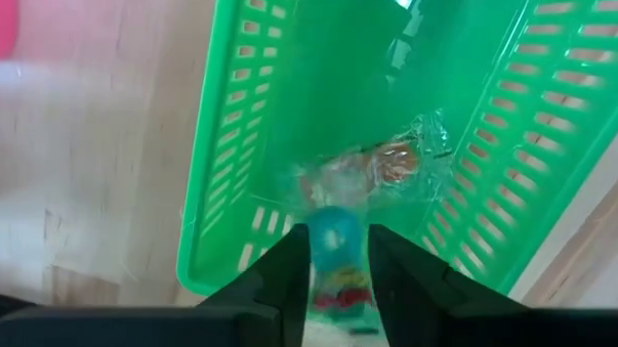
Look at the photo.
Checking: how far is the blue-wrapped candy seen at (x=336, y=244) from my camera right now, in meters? I'd say 0.104m.
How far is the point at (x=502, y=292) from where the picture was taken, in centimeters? Roughly 11.3cm from the viewpoint.
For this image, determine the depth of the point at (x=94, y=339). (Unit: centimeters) It's 3.5cm away.
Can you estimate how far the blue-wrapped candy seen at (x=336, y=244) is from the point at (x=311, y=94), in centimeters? About 6.9cm, straight-line.
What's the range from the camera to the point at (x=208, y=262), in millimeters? About 123mm.
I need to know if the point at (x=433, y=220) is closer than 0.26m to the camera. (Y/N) Y.
